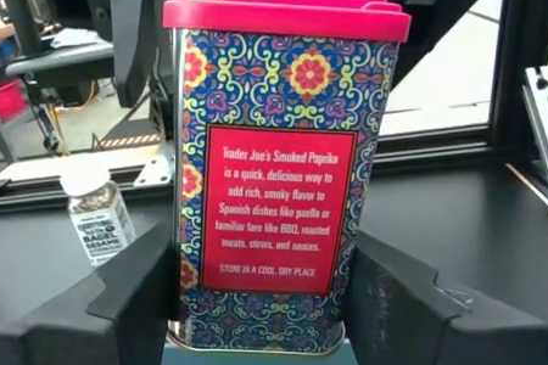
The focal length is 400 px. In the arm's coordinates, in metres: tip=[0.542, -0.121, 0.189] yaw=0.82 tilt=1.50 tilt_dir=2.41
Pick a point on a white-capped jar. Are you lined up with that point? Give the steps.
White-capped jar: pixel (96, 205)
Spot straight below the gripper: (254, 238)
Offset right in the picture: about -0.143 m
Offset up in the picture: about 0.231 m
Picture right, in the arm's axes = (cos(yaw), sin(yaw)) = (cos(0.82), sin(0.82)) = (0.682, 0.731)
Picture up, in the arm's axes = (-sin(yaw), cos(yaw)) = (-0.731, 0.682)
Move = offset right * picture right + offset up * picture up = -0.143 * (0.682, 0.731) + 0.231 * (-0.731, 0.682) = (-0.266, 0.053) m
Goal = tip + move = (0.542, -0.121) + (-0.266, 0.053) = (0.276, -0.068) m
Length of the move = sqrt((-0.266)^2 + 0.053^2) = 0.271 m
Lined up (within 0.02 m)? 0.271 >= 0.02, so no
